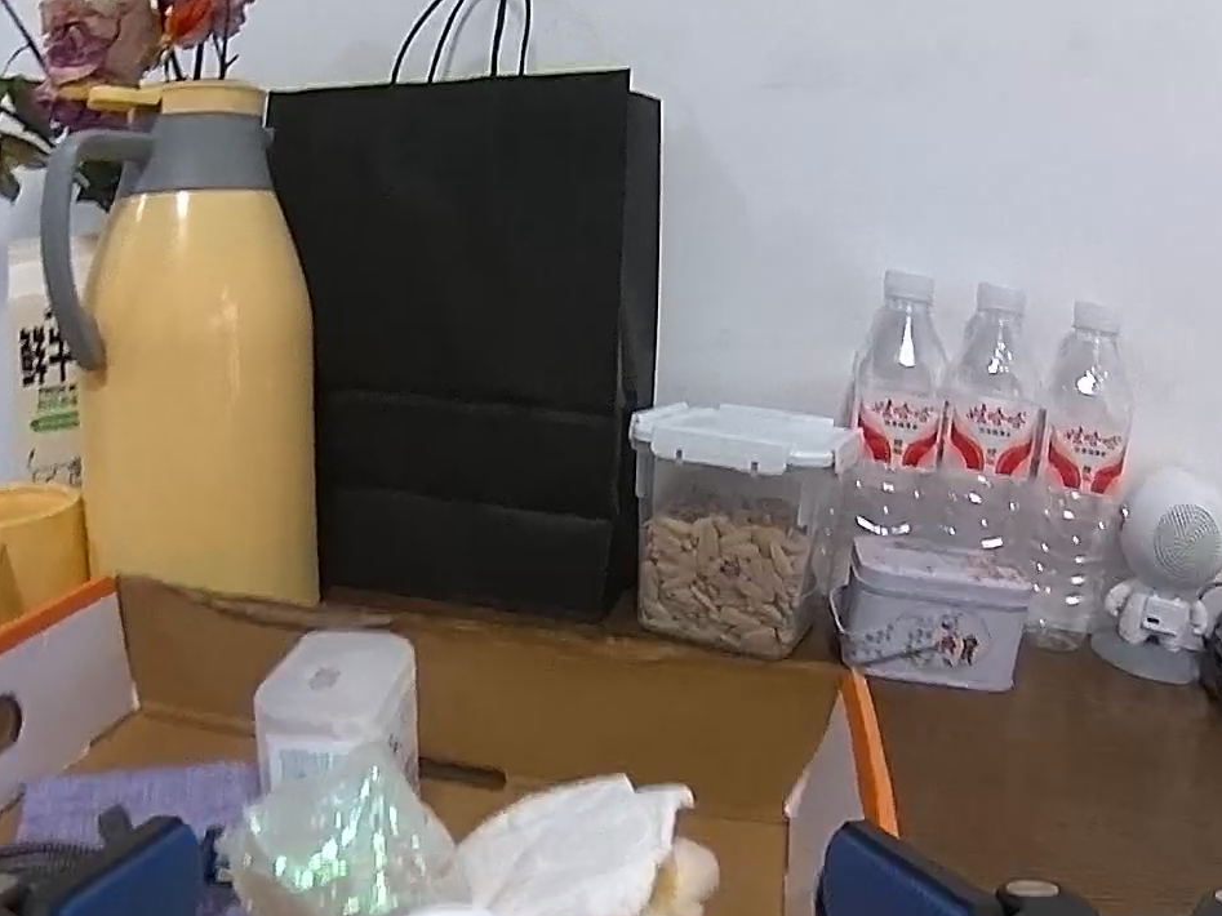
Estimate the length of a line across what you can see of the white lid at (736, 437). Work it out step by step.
Physical span ≈ 12.8 cm
Opposite edges: (631, 423), (854, 454)
Span in pixels = √((854 − 631)² + (454 − 423)²) = 225 px
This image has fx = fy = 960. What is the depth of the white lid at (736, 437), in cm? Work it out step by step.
Depth = focal length × physical span ÷ span in pixels = 960 × 12.8 ÷ 225 = 54.6 cm
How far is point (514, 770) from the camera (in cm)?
40.3
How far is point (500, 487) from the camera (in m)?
0.59
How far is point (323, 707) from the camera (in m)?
0.29
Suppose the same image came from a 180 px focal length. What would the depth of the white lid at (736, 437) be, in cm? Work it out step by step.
Depth = focal length × physical span ÷ span in pixels = 180 × 12.8 ÷ 225 = 10.2 cm
